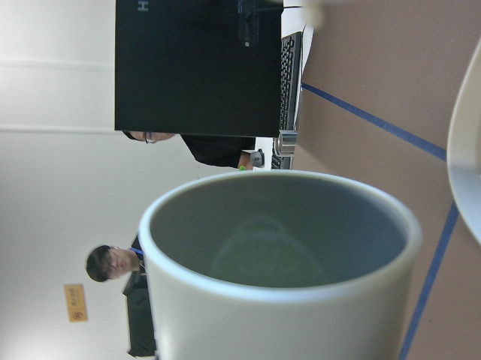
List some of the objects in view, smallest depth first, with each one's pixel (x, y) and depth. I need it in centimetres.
- white cup: [274, 265], 13.5 cm
- black monitor: [183, 67], 66.0 cm

